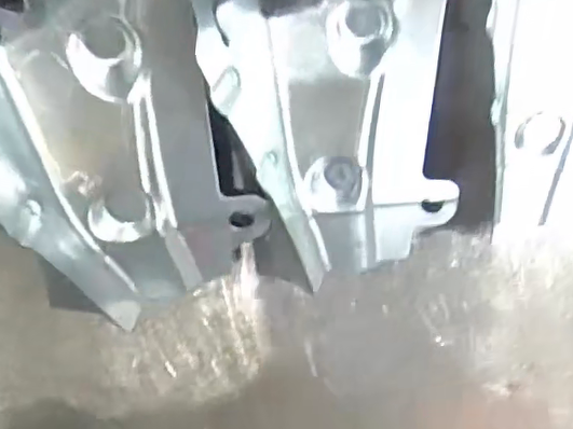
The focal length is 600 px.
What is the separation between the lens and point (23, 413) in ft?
1.568

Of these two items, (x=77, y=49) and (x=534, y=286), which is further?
(x=534, y=286)

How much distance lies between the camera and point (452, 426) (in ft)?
1.565

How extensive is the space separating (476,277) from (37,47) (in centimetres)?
33.3

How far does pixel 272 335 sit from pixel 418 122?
0.202m

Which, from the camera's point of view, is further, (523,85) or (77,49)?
(523,85)

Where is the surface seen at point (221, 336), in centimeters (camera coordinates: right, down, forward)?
(-5.0, 9.6, 47.1)

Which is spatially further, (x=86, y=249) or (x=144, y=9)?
(x=86, y=249)

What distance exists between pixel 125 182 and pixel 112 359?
177 millimetres

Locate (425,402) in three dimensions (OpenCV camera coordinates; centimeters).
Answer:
(11.7, 16.0, 48.3)

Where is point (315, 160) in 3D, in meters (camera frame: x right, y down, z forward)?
(0.019, -0.033, 0.378)

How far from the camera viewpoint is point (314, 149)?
1.235 feet

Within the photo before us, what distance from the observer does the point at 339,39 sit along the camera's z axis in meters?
0.358

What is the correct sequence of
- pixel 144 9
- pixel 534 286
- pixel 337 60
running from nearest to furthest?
pixel 144 9 → pixel 337 60 → pixel 534 286

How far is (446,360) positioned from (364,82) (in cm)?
24.5

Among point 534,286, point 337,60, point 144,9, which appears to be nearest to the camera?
point 144,9

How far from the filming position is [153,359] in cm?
47.7

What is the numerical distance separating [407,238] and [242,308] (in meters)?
0.143

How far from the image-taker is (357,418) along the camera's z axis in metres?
0.485

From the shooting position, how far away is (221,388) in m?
0.469

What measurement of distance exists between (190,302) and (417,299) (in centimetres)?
18.0

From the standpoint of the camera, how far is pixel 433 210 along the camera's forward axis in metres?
0.402

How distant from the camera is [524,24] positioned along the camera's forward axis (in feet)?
1.214
